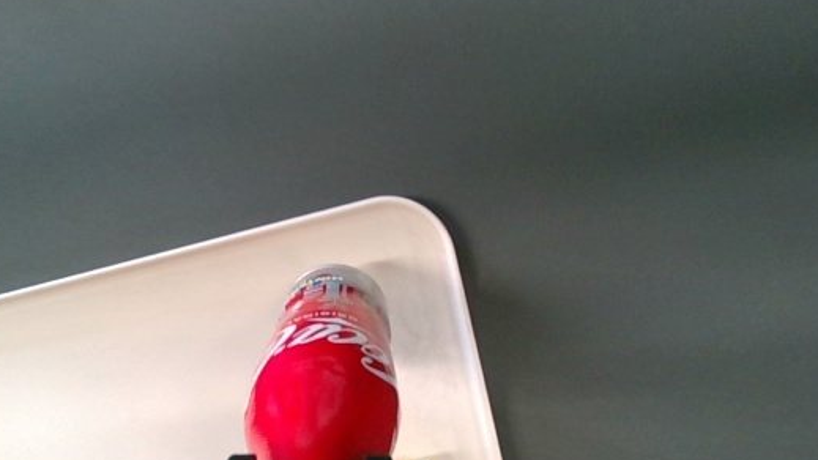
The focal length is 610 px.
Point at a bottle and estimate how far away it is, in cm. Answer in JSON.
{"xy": [320, 391], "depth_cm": 15.9}
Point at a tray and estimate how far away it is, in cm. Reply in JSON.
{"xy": [65, 391], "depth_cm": 35.9}
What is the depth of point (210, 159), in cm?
32.5
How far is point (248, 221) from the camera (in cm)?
32.4
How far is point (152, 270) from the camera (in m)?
0.338
